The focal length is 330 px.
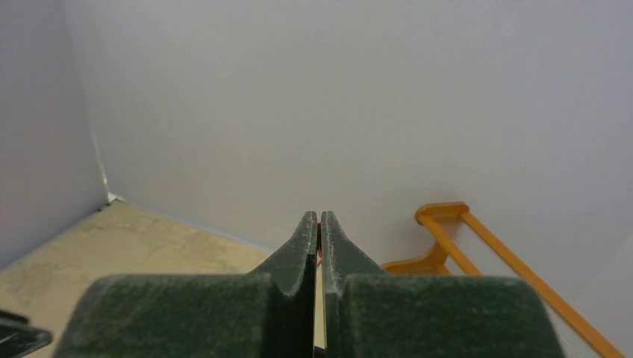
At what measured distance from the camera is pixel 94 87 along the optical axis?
2.521ft

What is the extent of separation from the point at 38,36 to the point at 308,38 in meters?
0.578

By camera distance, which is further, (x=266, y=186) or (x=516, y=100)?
(x=266, y=186)

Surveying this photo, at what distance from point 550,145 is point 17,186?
1.065 metres

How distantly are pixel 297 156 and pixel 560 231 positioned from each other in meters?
0.521

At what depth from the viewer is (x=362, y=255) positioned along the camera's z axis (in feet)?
0.310

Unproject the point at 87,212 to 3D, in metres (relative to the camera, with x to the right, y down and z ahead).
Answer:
(-0.656, 0.078, 0.896)

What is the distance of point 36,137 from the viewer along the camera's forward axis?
2.351ft

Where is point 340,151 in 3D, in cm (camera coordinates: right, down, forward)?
(3.4, -6.6, 64.5)

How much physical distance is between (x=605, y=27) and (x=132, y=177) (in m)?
1.027

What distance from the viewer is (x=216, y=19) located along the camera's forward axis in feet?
1.944

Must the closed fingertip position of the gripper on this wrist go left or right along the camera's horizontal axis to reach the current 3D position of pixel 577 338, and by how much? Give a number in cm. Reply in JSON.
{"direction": "right", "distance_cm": 31.5}

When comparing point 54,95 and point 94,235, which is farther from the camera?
point 94,235

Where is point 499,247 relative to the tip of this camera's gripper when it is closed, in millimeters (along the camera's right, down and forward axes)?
(280, 85, 359)

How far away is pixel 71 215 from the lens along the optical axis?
852mm

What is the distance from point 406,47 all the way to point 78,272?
0.810 m

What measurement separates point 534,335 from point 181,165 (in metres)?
0.856

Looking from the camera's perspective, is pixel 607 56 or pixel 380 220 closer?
pixel 607 56

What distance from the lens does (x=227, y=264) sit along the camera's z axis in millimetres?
784

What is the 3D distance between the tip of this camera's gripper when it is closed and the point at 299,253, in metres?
0.057

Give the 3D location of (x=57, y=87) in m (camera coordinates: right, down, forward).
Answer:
(-0.602, -0.219, 0.725)

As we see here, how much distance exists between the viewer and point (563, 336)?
1.308 ft

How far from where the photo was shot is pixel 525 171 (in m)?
0.559

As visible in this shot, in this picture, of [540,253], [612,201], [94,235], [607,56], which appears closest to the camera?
[607,56]

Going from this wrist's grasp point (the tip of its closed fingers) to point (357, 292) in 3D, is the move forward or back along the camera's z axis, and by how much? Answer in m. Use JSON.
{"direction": "back", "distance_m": 0.117}

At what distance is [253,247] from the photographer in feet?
2.765

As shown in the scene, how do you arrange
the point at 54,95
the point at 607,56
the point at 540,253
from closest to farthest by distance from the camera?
the point at 607,56, the point at 540,253, the point at 54,95
